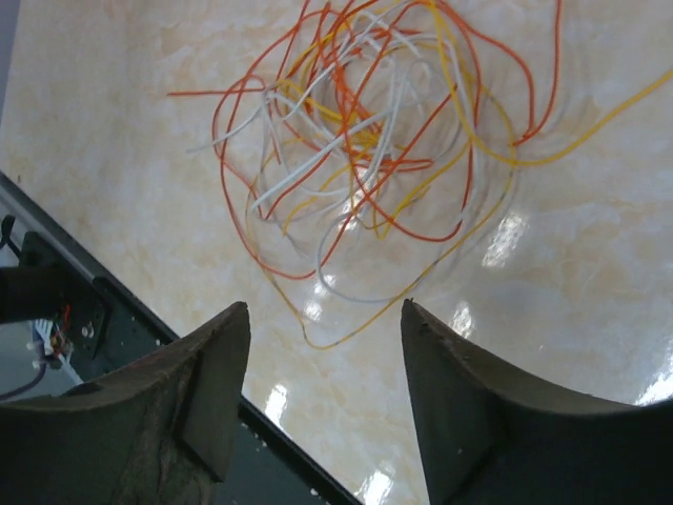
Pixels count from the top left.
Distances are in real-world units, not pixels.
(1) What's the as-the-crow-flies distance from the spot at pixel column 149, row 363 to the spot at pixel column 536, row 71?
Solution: 0.234 m
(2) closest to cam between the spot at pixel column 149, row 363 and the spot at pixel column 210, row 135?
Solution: the spot at pixel column 149, row 363
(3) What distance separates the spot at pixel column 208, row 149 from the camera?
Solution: 0.355 m
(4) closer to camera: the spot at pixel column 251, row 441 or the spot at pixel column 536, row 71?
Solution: the spot at pixel column 536, row 71
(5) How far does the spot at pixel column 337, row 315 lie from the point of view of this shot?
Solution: 0.291 m
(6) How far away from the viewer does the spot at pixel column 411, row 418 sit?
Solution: 0.264 m
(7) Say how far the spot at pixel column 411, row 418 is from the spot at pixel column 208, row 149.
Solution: 0.268 m
